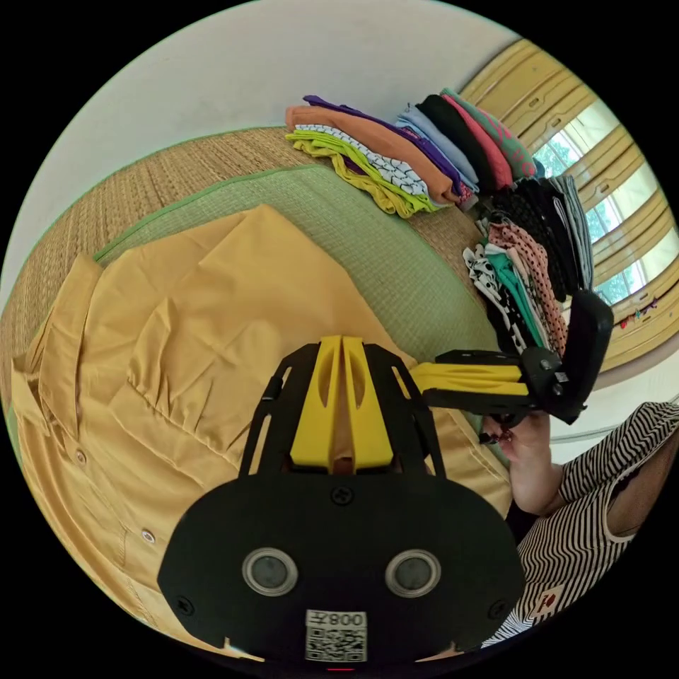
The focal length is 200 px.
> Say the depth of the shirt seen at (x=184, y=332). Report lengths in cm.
about 15.5 centimetres
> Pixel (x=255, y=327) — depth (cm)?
about 18.4 centimetres
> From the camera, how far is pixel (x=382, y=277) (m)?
about 0.294 metres
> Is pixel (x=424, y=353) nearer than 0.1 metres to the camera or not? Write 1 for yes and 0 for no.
0
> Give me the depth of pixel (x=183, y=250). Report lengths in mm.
about 163 millimetres
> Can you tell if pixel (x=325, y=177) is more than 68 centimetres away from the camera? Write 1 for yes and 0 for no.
0
